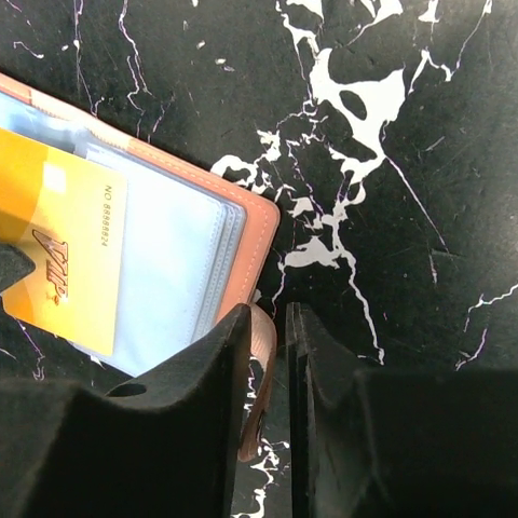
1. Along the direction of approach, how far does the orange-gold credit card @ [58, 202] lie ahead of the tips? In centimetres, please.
3.3 centimetres
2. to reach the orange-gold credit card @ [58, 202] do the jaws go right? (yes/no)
no
